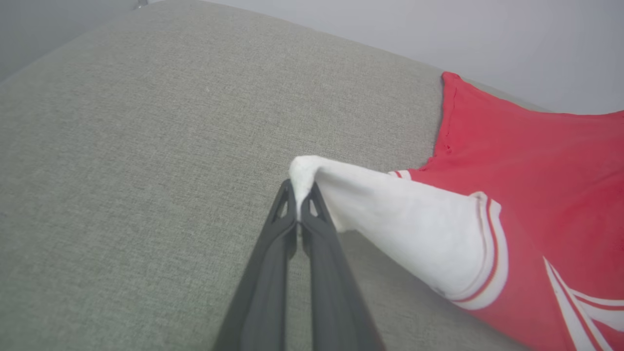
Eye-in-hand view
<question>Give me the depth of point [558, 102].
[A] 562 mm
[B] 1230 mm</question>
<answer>A</answer>
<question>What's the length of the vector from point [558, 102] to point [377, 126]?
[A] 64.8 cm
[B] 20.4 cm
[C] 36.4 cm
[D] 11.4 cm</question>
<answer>A</answer>
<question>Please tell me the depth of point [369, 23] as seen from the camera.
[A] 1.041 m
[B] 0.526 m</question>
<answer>B</answer>
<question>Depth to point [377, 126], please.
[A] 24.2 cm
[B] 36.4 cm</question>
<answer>A</answer>
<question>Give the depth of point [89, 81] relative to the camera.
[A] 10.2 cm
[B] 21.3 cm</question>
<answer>B</answer>
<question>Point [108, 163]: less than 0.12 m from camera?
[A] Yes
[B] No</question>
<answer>B</answer>
